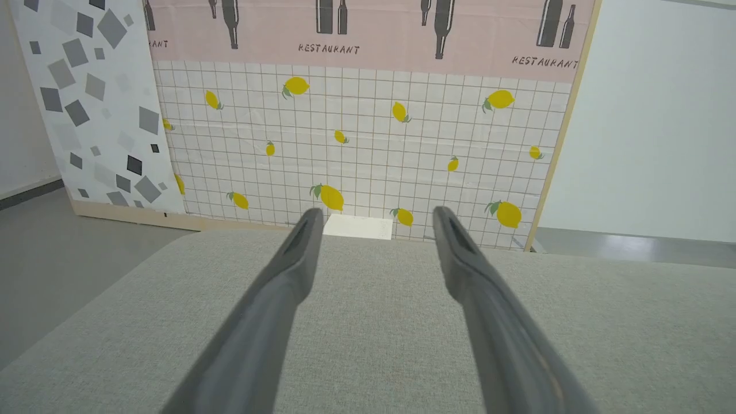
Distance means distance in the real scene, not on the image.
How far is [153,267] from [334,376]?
0.988 ft

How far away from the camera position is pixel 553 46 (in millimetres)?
739

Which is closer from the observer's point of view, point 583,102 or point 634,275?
point 634,275

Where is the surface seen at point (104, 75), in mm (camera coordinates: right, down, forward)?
(-877, -408, 915)

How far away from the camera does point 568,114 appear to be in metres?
0.794

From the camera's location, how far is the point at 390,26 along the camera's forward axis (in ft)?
2.525

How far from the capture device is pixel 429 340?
0.885ft

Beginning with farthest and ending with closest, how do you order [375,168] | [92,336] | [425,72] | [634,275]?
[375,168] > [425,72] > [634,275] > [92,336]

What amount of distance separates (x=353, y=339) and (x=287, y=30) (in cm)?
83.7

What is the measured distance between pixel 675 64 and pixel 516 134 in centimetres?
63.5

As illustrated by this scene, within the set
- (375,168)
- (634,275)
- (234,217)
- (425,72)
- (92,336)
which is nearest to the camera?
(92,336)

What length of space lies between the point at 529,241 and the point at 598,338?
29.57 inches

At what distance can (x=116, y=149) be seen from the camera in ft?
3.366

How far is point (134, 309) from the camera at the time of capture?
30.2cm

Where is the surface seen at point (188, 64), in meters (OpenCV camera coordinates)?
(-0.554, -0.412, 0.871)

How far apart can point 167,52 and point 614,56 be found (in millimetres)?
1437

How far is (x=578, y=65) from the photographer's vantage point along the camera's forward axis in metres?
0.744

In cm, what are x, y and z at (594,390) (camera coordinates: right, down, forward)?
(19.4, 16.5, 22.6)

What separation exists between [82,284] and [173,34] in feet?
2.749

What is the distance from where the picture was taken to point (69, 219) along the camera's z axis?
1.204 meters

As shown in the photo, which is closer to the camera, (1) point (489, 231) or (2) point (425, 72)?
(2) point (425, 72)

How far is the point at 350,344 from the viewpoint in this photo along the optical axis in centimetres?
26.6

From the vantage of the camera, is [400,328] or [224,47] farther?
[224,47]
